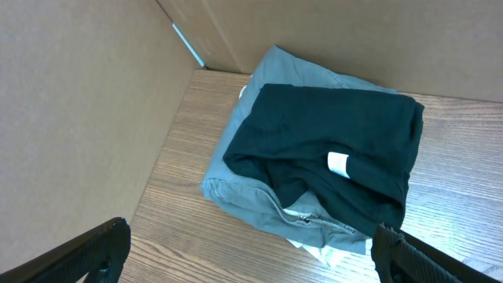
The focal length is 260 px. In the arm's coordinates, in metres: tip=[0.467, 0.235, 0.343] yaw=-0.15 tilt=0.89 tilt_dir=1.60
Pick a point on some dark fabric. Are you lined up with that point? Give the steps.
Dark fabric: at (306, 122)
Going straight down, the gripper lands at: (299, 248)
Offset right in the image ≈ 0.027 m
Offset up in the image ≈ 0.161 m
Image right, in the arm's axes = (cos(yaw), sin(yaw)) = (cos(-0.15), sin(-0.15)) = (0.989, -0.149)
Image up, in the arm's axes = (-sin(yaw), cos(yaw)) = (0.149, 0.989)
Move = offset right · image right + offset up · image up = 0.027 · (0.989, -0.149) + 0.161 · (0.149, 0.989) = (0.051, 0.155) m
New position = tip + move = (0.467, 0.235) + (0.051, 0.155) = (0.518, 0.390) m
Distance to move = √(0.051² + 0.155²) = 0.163 m
Lined up (within 0.02 m)? 0.163 ≥ 0.02, so no
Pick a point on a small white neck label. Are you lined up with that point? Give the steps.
Small white neck label: at (338, 158)
Going straight down, the gripper lands at: (299, 248)
Offset right in the image ≈ 0.063 m
Offset up in the image ≈ 0.106 m
Image right, in the arm's axes = (cos(yaw), sin(yaw)) = (cos(-0.15), sin(-0.15)) = (0.989, -0.149)
Image up, in the arm's axes = (-sin(yaw), cos(yaw)) = (0.149, 0.989)
Move = offset right · image right + offset up · image up = 0.063 · (0.989, -0.149) + 0.106 · (0.149, 0.989) = (0.078, 0.095) m
New position = tip + move = (0.467, 0.235) + (0.078, 0.095) = (0.545, 0.330) m
Distance to move = √(0.078² + 0.095²) = 0.123 m
Lined up (within 0.02 m)? 0.123 ≥ 0.02, so no
